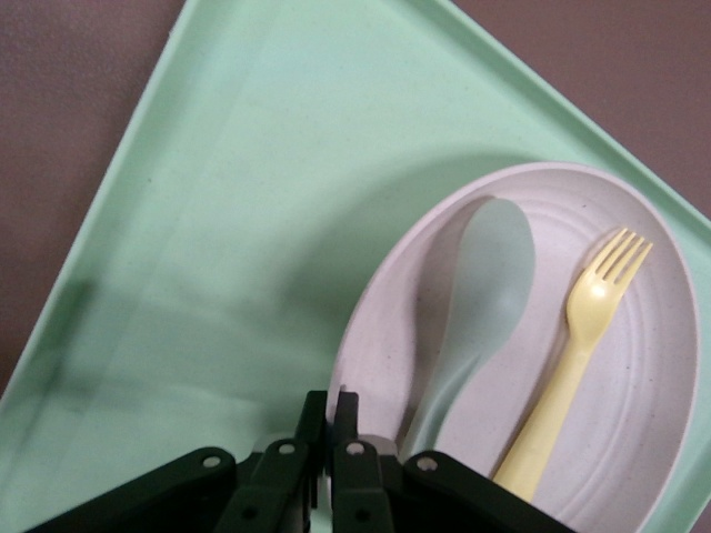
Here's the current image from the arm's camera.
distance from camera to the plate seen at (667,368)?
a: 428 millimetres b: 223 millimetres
b
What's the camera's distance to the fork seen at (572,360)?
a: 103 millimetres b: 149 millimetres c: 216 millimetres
c
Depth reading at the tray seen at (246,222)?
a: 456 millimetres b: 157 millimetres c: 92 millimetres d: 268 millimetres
b
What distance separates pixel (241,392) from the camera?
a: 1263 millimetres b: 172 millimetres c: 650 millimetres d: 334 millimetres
b
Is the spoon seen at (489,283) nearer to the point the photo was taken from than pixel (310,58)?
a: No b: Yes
a
